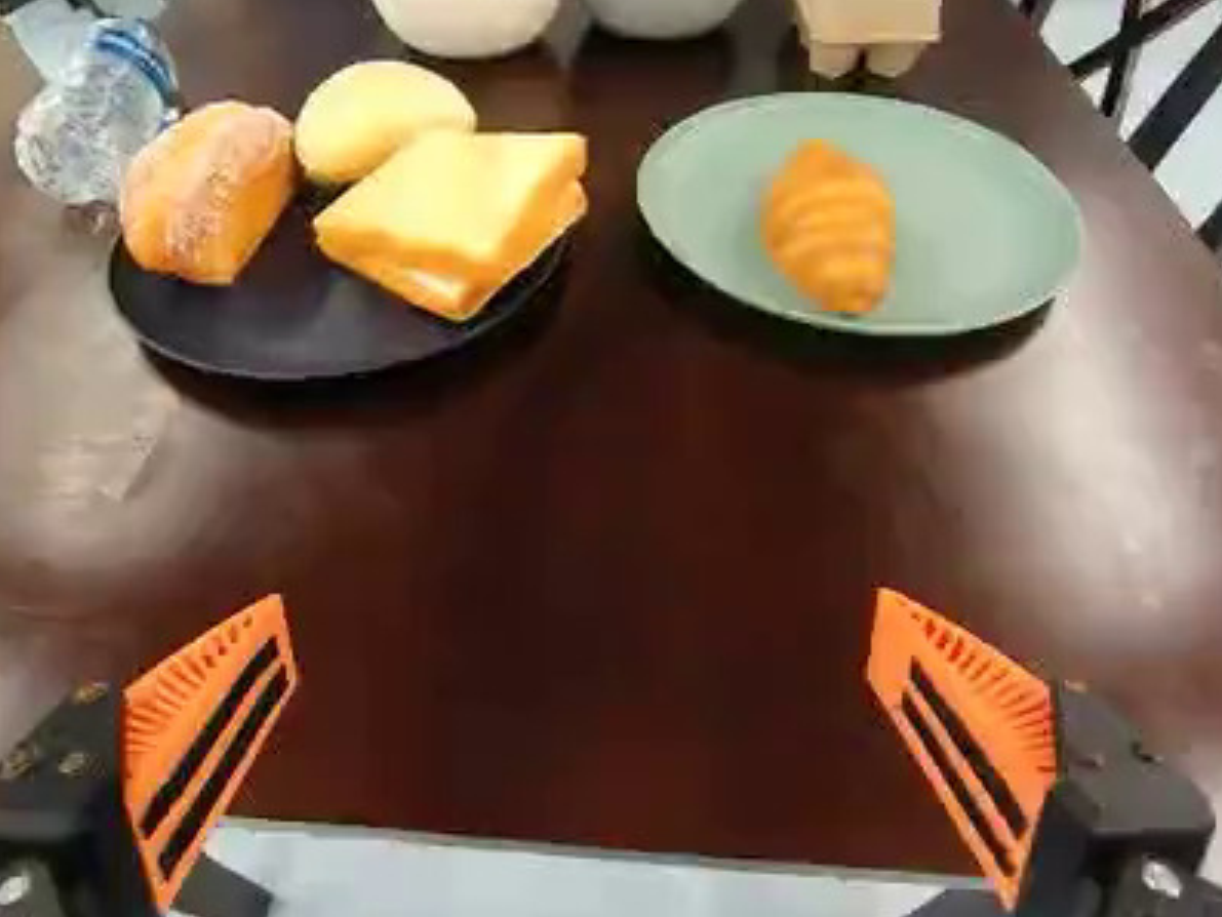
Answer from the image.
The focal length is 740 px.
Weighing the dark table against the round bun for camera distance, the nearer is the dark table.
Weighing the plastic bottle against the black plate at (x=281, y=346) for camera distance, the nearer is the black plate.
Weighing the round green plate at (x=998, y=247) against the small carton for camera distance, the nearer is the round green plate.
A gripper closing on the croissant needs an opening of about 68 millimeters.
